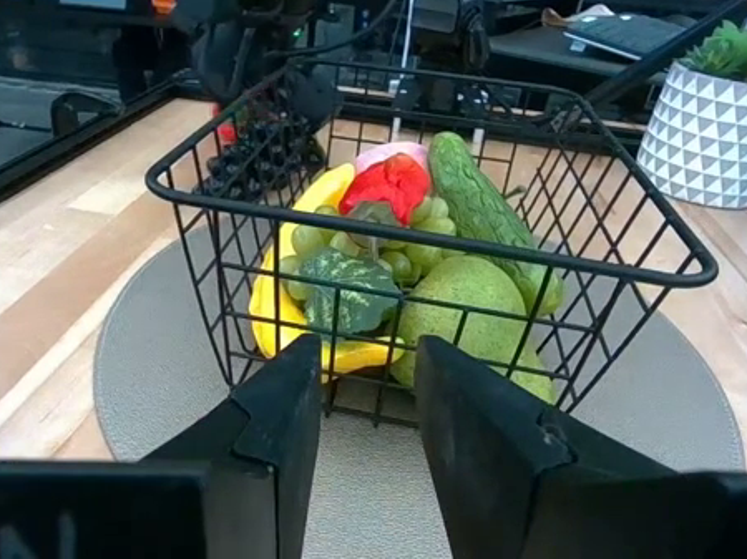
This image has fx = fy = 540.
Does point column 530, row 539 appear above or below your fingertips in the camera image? below
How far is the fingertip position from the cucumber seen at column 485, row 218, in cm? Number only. 22.7
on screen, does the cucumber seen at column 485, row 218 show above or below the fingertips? above
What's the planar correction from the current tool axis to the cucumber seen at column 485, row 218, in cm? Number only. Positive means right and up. [8.5, -2.6]
